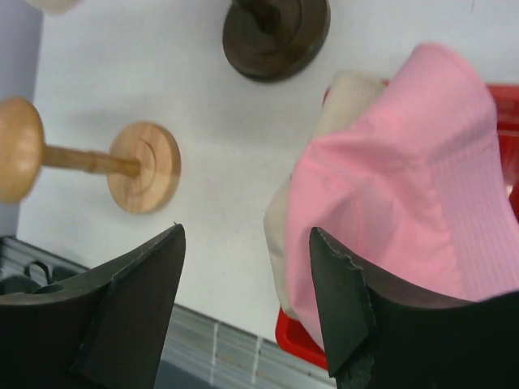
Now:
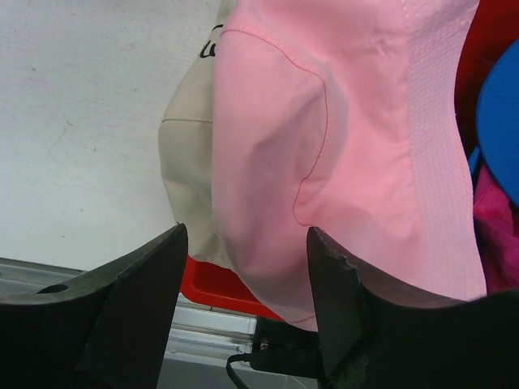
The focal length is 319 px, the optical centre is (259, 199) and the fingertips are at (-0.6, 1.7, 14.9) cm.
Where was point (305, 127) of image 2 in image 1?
[342, 220]
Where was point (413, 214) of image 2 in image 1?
[461, 293]
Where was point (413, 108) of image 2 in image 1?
[449, 206]
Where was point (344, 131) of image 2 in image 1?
[390, 224]
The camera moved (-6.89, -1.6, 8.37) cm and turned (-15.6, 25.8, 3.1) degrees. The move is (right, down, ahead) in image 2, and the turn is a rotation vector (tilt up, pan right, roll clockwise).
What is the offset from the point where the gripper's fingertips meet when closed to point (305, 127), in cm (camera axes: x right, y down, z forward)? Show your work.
Match in image 1: (342, 220)
Lens distortion: small
Without the rotation = (342, 220) rotated by (15.6, -25.8, -3.1) degrees = (194, 130)
Shift in x = 194 − 305 = -111 px
Pixels from centre = 194 − 259 = -65 px
Depth = (focal length × move right − pixels from centre × move ahead) / shift = (319 × (-6.89) − (-65) × 8.37) / (-111) = (-2197.91 − (-544.05)) / (-111) = -1653.86 / (-111) = 14.9 cm
Right of the camera = (x − centre x) × depth / focal length = (305 − 259) × 14.9 / 319 = 2.1 cm
Down from the camera = (y − centre y) × depth / focal length = (127 − 199) × 14.9 / 319 = -3.4 cm
Offset = (right, down, depth) − fingertips = (2.1, -3.4, 14.9) − (-0.6, 1.7, 14.9) = (2.7, -5.1, 0.0) cm
Would the fingertips close on that exact spot? no
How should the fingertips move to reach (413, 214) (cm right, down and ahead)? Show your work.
Match in image 1: (461, 293)
Lens distortion: small
Without the rotation = (461, 293) rotated by (15.6, -25.8, -3.1) degrees = (293, 190)
Shift in x = 293 − 413 = -120 px
Pixels from centre = 293 − 259 = 34 px
Depth = (focal length × move right − pixels from centre × move ahead) / shift = (319 × (-6.89) − 34 × 8.37) / (-120) = (-2197.91 − 284.58) / (-120) = -2482.49 / (-120) = 20.7 cm
Right of the camera = (x − centre x) × depth / focal length = (413 − 259) × 20.7 / 319 = 10.0 cm
Down from the camera = (y − centre y) × depth / focal length = (214 − 199) × 20.7 / 319 = 1.0 cm
Offset = (right, down, depth) − fingertips = (10.0, 1.0, 20.7) − (-0.6, 1.7, 14.9) = (10.6, -0.7, 5.8) cm
Would the fingertips close on that exact spot? no
